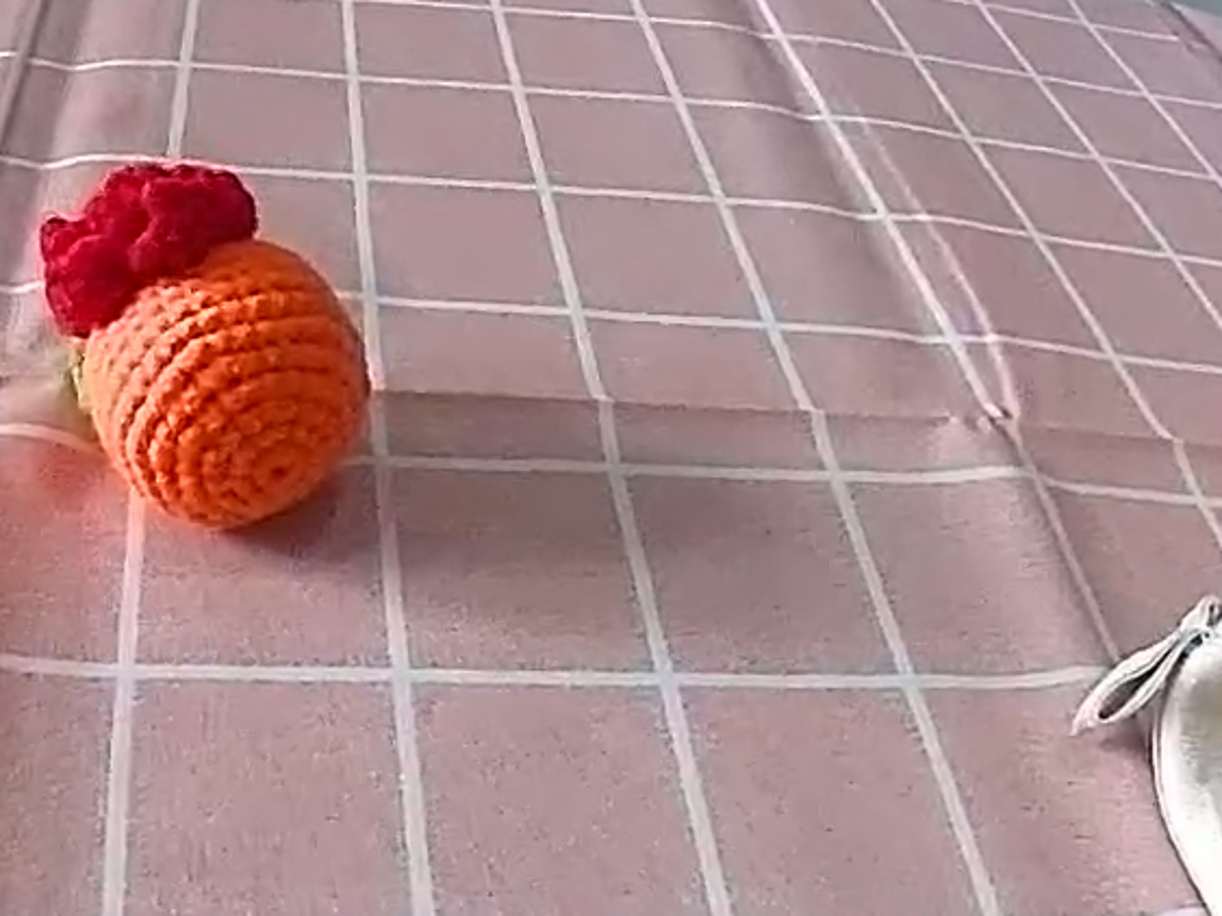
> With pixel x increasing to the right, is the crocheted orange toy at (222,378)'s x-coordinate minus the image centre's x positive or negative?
negative
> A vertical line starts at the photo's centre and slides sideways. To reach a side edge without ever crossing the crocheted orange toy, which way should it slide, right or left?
right
